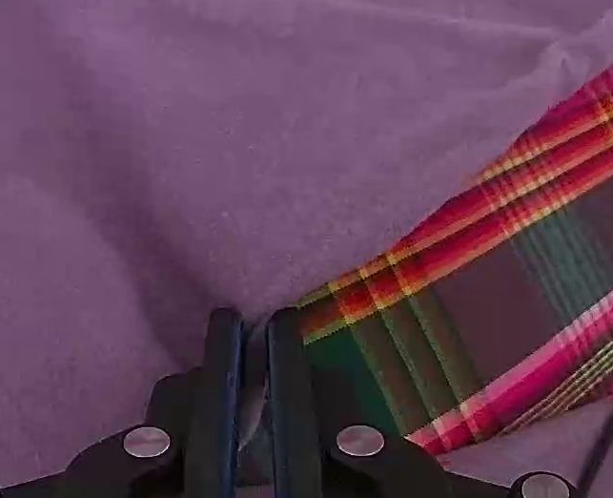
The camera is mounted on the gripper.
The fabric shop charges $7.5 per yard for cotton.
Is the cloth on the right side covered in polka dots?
No, it's plaid.
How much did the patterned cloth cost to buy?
I can't tell what it cost from the photo.
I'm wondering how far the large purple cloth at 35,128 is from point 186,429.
106 mm
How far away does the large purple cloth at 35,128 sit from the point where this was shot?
150 mm
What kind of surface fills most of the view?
Soft fabric
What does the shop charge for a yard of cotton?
$7.5 per yard
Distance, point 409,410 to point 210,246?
74 mm
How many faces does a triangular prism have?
Five faces
